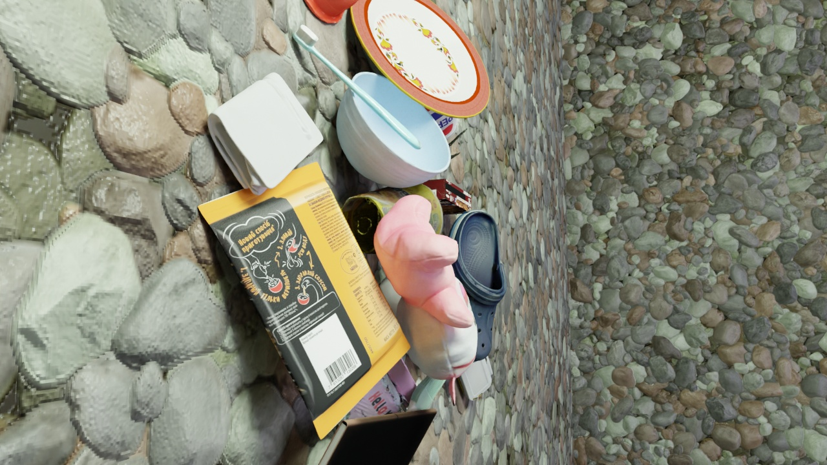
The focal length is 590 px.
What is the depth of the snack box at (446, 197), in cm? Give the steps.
Edges: (438, 179), (462, 213)
Actual size ≈ 6.9 cm
Size in the image = √((462 - 438)² + (213 - 179)²) = 42 px
Distance from the camera = focal length · actual size / size in the image = 590 · 6.9 / 42 = 96.9 cm
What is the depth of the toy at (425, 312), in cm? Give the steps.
Edges: (404, 196), (454, 402)
Actual size ≈ 23.3 cm
Size in the image = √((454 - 404)² + (402 - 196)²) = 212 px
Distance from the camera = focal length · actual size / size in the image = 590 · 23.3 / 212 = 64.8 cm
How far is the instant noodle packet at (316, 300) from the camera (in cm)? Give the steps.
Edges: (227, 194), (344, 417)
Actual size ≈ 23.7 cm
Size in the image = √((344 - 227)² + (417 - 194)²) = 252 px
Distance from the camera = focal length · actual size / size in the image = 590 · 23.7 / 252 = 55.5 cm
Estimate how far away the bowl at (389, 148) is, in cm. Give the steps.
Edges: (382, 76), (383, 186)
Actual size ≈ 13.1 cm
Size in the image = √((383 - 382)² + (186 - 76)²) = 110 px
Distance from the camera = focal length · actual size / size in the image = 590 · 13.1 / 110 = 70.3 cm
